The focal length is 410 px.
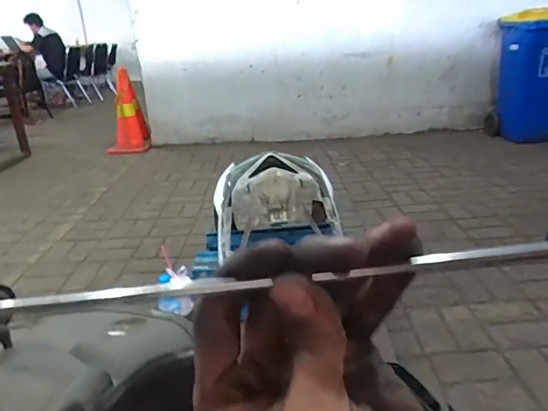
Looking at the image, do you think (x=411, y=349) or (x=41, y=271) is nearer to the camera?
(x=411, y=349)

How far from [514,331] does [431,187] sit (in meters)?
1.375

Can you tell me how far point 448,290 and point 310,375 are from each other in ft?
5.152

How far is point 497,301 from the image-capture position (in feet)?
4.700

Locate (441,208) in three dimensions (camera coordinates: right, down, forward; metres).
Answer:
(0.914, 0.017, 2.262)

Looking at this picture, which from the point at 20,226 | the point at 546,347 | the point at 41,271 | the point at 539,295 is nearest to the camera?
the point at 546,347

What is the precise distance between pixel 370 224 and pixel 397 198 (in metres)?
0.491

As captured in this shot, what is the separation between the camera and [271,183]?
1413 mm

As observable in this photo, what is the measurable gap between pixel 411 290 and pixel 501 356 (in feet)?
1.189

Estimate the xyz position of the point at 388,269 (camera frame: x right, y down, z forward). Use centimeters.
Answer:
(4.4, 2.5, 16.0)

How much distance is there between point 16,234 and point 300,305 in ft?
7.828

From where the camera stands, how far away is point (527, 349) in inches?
48.80

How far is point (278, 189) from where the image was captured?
1.419 m

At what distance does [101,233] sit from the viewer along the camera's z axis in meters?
2.271

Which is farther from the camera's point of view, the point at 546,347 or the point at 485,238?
the point at 485,238

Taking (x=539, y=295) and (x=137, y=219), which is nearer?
(x=539, y=295)

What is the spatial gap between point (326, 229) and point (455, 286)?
1.734 feet

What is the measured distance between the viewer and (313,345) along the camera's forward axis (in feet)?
0.507

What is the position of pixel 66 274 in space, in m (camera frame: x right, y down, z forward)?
(-0.925, 0.307, 1.842)

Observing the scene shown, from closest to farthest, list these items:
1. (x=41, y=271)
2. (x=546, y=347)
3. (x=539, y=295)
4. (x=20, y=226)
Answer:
1. (x=546, y=347)
2. (x=539, y=295)
3. (x=41, y=271)
4. (x=20, y=226)

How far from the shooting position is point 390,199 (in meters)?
2.418

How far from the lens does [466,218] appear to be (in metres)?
2.103

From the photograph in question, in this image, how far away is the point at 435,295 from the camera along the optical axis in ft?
5.089
